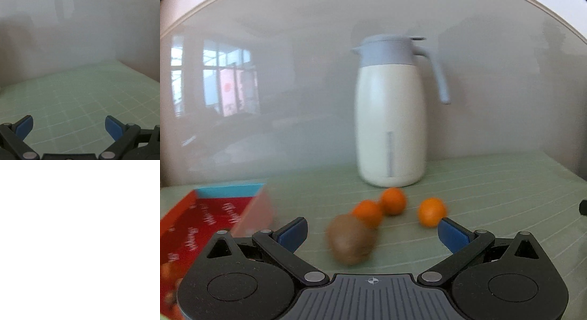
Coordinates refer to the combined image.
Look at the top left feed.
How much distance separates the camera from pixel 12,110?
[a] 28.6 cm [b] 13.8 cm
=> a
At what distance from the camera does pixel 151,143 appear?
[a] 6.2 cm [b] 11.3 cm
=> a
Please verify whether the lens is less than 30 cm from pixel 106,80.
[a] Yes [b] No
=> b
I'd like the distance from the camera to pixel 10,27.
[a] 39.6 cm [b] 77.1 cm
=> a
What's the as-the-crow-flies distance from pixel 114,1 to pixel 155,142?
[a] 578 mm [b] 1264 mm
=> a
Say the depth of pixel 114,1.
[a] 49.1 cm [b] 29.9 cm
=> a
